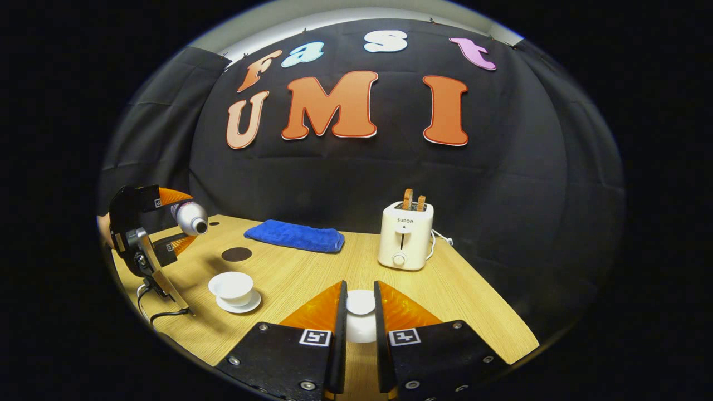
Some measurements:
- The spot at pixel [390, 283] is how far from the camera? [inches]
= 13.2
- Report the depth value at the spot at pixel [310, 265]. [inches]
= 15.9
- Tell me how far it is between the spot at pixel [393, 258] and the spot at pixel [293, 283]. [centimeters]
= 23.0
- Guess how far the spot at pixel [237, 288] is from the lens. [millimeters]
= 196
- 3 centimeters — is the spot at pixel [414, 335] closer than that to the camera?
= No.
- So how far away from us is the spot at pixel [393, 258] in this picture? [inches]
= 15.2
